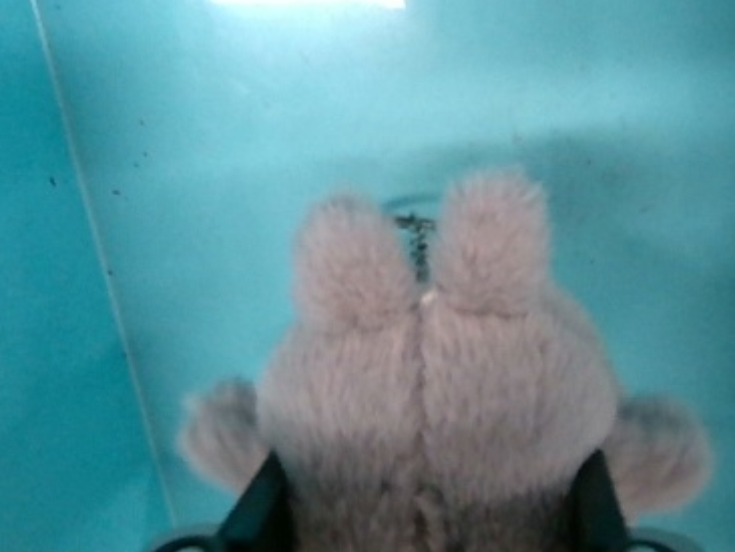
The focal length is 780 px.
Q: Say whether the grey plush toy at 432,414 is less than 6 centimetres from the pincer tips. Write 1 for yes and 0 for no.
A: 1
